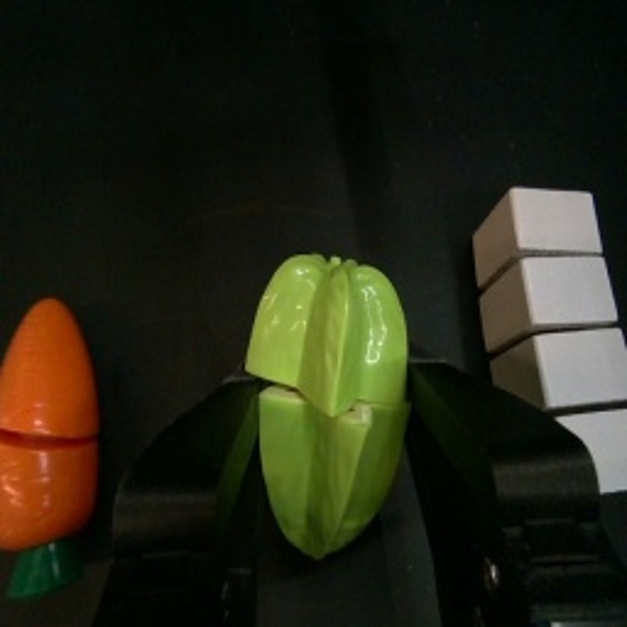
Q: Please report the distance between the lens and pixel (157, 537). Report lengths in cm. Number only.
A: 7
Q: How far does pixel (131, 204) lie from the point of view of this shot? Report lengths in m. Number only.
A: 0.18
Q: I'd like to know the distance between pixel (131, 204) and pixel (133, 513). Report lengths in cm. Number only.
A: 14
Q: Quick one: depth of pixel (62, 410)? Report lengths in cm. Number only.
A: 13
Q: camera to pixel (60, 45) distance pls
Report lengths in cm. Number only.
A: 20
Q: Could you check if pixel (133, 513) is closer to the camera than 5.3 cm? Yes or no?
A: no
